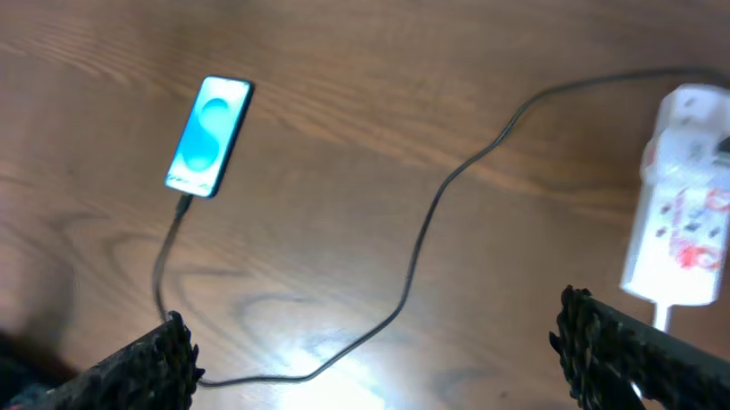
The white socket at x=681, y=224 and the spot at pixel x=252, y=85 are 49.3 cm apart.
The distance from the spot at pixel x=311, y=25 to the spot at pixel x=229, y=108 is 15.4 cm.
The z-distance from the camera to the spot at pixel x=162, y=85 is 51.5 cm.
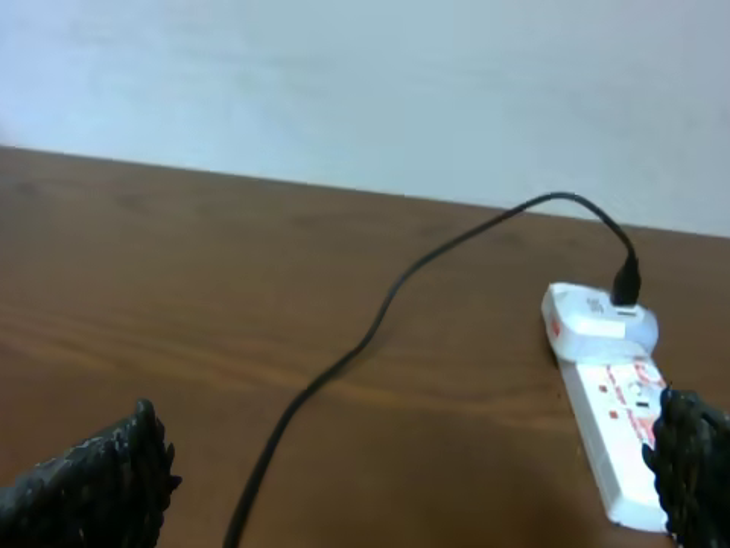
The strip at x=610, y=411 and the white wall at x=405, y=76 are 41.7 cm apart.
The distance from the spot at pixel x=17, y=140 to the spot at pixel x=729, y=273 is 88.6 cm.
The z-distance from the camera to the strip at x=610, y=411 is 30.0 cm.
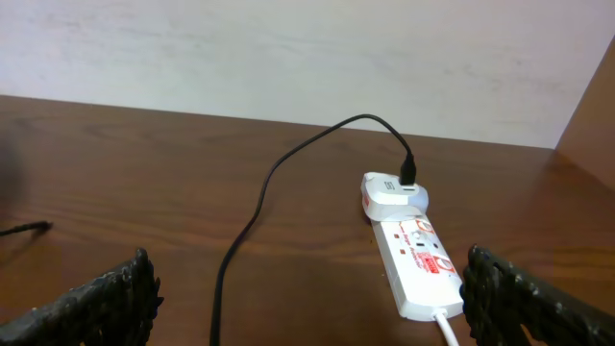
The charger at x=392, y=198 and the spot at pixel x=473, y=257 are 25.2 cm apart.
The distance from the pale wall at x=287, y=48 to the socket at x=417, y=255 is 41.7 cm.
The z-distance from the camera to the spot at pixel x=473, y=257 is 9.7 cm.
